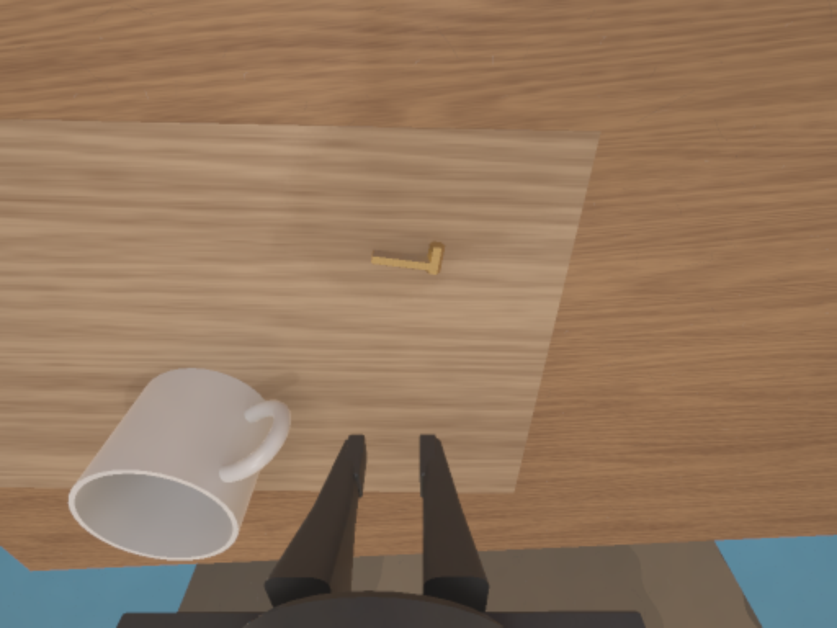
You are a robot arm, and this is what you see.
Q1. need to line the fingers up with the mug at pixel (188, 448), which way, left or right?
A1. Left.

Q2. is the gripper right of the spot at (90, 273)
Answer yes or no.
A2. Yes.

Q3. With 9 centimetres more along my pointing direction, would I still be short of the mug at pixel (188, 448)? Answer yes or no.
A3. No.

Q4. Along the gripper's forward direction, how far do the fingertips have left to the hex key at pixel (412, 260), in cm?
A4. ~11.7 centimetres.

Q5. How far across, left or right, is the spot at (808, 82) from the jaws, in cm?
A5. Right by 17.6 centimetres.

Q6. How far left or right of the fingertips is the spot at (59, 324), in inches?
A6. Left by 8.1 inches.

